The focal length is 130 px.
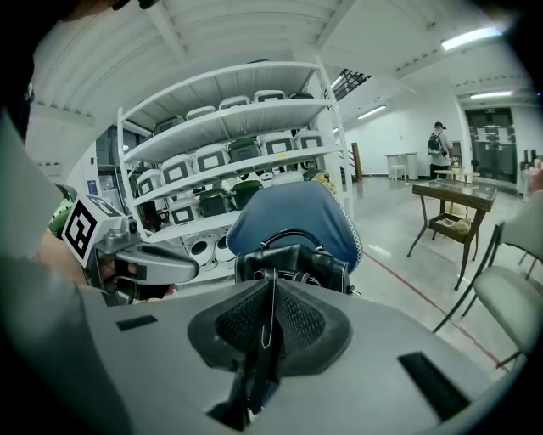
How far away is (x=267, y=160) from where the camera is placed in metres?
0.888

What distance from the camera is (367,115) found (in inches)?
121.52

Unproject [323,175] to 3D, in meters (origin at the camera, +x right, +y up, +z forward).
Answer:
(0.468, 0.381, 1.090)

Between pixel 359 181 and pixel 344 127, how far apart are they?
251.4cm

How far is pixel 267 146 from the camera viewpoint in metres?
1.054

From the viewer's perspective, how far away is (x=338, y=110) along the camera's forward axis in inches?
33.66

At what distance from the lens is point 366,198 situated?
8.236 feet

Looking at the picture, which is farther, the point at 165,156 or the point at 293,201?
the point at 165,156

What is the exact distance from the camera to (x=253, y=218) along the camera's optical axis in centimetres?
46.0

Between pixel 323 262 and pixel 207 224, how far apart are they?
40.94 inches

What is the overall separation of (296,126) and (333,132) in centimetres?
44.7

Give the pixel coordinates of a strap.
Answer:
(255, 375)

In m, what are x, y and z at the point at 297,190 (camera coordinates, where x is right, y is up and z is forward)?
(0.081, 0.085, 0.403)

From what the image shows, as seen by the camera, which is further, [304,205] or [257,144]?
[257,144]

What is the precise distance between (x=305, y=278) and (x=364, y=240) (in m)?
1.596

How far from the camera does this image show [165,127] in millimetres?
774

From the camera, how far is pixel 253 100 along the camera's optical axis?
3.001ft

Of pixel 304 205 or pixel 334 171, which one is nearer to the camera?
pixel 304 205
